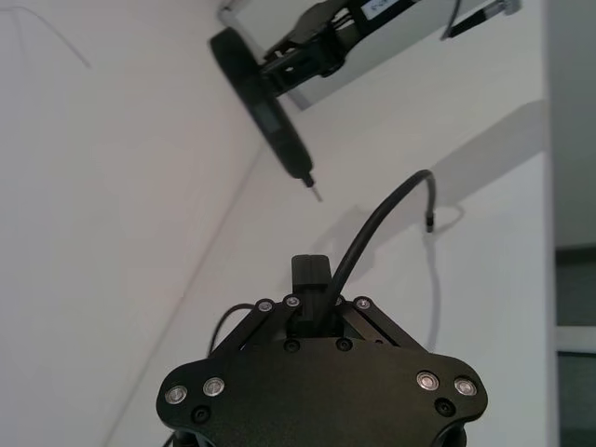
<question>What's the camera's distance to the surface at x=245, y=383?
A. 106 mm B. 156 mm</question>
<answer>A</answer>
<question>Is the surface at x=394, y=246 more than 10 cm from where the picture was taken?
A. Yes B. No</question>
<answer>A</answer>
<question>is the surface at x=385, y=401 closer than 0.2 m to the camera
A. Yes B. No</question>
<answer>A</answer>
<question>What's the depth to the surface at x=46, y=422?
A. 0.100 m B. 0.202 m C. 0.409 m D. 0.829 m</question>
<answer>C</answer>
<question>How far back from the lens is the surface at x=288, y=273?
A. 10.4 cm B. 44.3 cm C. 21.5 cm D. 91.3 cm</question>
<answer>B</answer>
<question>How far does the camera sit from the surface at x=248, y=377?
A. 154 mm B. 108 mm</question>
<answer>B</answer>
